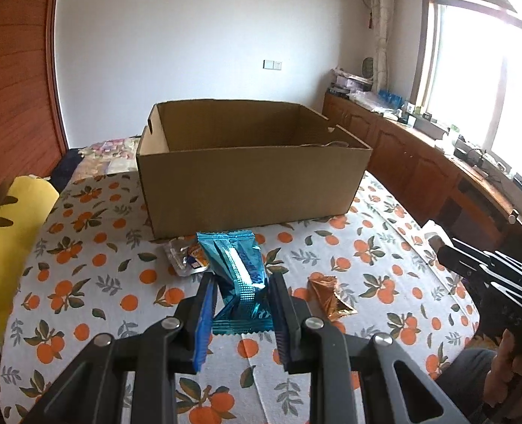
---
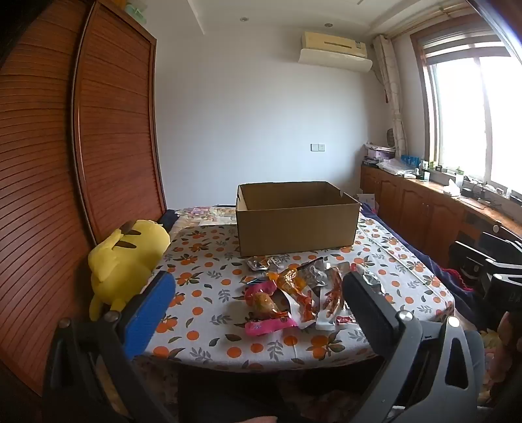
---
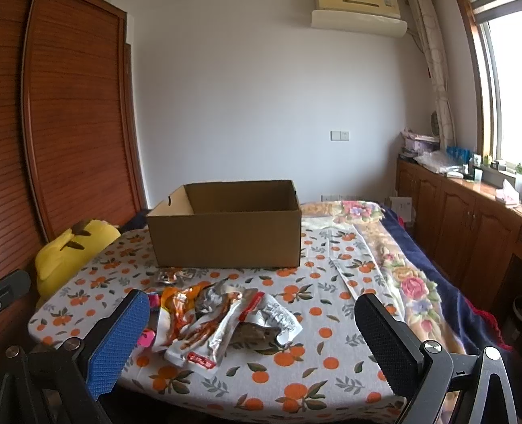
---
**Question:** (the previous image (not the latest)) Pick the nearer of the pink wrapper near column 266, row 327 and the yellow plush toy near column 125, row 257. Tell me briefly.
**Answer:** The pink wrapper.

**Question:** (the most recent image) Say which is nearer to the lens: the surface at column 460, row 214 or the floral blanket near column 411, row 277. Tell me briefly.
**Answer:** The floral blanket near column 411, row 277, I think.

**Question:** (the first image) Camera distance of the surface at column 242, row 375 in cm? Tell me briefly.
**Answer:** 16.6 centimeters or so.

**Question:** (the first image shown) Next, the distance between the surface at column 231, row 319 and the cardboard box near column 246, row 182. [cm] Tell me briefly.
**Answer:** Approximately 18.0 centimeters.

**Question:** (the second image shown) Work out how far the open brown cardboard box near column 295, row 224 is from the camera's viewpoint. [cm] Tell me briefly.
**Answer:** Roughly 45.3 centimeters from the viewpoint.

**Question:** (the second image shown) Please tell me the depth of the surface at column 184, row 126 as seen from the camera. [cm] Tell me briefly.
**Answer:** That's 196.7 centimeters.

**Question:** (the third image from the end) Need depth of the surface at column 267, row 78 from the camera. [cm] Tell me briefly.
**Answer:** It's 181.4 centimeters away.

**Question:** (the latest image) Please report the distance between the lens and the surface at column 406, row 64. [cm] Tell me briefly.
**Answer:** Estimated at 175.2 centimeters.

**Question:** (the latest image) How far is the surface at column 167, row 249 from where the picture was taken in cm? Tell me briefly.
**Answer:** Its depth is about 47.9 centimeters.

